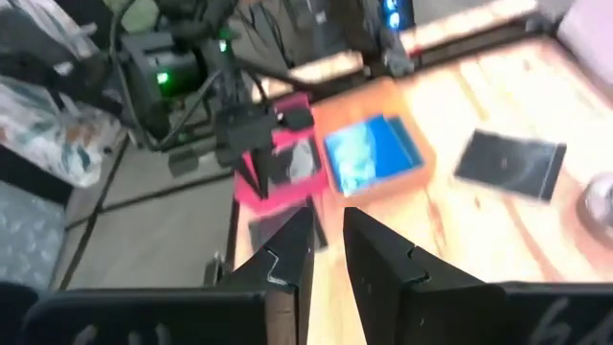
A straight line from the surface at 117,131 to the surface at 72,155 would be 0.42 meters long.
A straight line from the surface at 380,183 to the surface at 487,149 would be 0.20 meters long.
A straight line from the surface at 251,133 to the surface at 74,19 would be 3.19 meters long.
